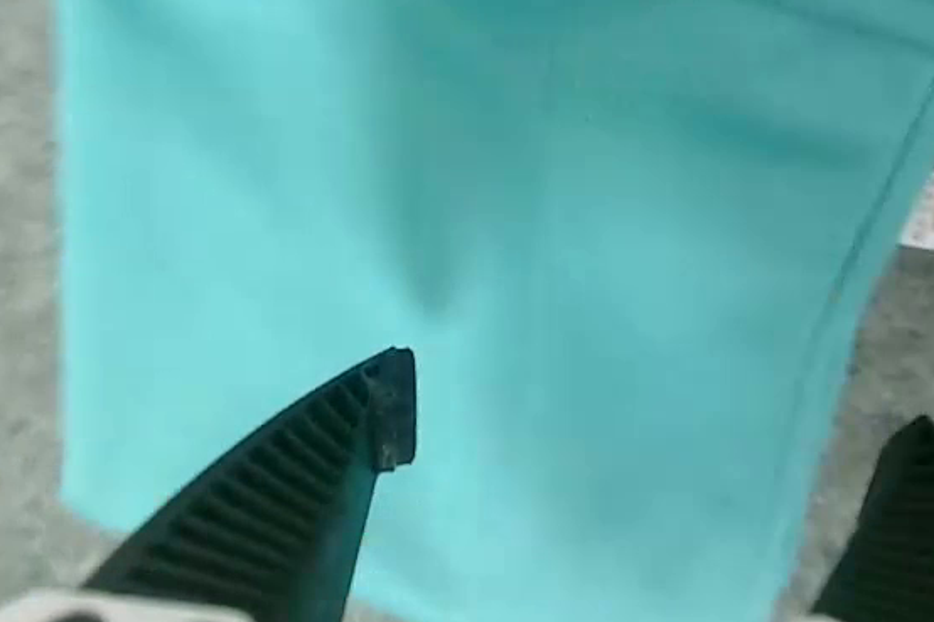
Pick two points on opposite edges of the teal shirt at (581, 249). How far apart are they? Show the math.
True span: about 16.9 cm
Endpoints: (63, 249), (891, 249)
Span in pixels = 891 - 63 = 828 px
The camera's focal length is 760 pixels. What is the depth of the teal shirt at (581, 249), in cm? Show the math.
Depth = focal length * true span / span in pixels = 760 * 16.9 / 828 = 15.5 cm
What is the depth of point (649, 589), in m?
0.163
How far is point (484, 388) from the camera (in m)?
0.155
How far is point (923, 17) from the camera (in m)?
0.132
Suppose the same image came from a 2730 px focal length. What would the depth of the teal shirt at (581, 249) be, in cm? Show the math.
Depth = focal length * true span / span in pixels = 2730 * 16.9 / 828 = 55.7 cm
